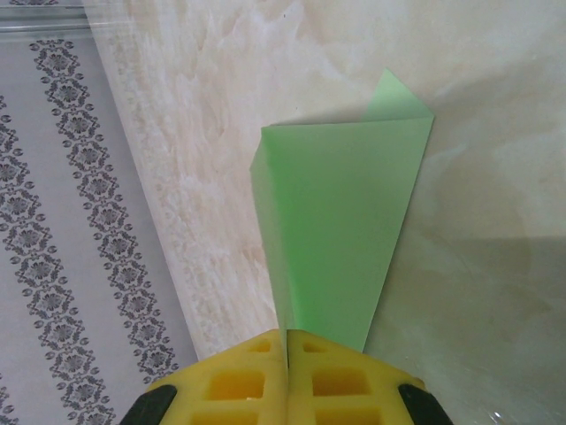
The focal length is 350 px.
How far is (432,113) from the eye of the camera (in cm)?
7.6

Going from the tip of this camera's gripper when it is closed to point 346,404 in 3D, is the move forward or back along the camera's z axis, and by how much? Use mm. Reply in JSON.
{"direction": "back", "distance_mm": 35}

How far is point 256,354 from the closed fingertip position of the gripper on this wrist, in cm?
1.9

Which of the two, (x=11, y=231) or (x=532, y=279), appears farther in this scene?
(x=11, y=231)

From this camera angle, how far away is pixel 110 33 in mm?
435

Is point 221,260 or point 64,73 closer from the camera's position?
point 221,260

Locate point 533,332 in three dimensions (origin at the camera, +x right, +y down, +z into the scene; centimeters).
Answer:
(5.1, 2.4, 7.0)

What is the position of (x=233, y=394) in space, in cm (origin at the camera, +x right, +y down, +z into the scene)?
(-1.1, 3.7, 7.3)

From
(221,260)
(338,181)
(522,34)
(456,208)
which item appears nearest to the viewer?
(522,34)

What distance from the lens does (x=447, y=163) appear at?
76mm

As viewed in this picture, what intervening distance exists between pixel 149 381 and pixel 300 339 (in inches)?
28.06

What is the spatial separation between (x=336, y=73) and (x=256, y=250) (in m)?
0.121

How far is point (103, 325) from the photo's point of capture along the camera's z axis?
2.120ft

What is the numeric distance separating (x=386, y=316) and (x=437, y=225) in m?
0.042

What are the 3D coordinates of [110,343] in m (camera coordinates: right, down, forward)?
(-0.324, 0.240, 0.649)

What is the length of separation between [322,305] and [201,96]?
0.146m

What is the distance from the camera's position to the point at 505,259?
71 millimetres

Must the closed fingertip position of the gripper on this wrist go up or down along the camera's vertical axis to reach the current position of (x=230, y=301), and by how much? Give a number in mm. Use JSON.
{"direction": "down", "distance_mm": 37}

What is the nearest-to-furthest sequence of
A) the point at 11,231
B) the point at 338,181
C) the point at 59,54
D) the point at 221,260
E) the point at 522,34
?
the point at 522,34 → the point at 338,181 → the point at 221,260 → the point at 11,231 → the point at 59,54

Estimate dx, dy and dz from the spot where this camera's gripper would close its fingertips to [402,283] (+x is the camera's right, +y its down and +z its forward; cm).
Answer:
(3.4, -1.6, 0.7)

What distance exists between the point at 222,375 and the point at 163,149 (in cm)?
32.0

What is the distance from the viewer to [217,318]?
369 mm

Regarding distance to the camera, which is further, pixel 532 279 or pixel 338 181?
pixel 338 181

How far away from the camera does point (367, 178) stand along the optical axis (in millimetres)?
94

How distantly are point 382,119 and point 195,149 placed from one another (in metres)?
0.184

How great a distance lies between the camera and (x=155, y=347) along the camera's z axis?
0.681m

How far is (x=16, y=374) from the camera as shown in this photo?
23.15 inches
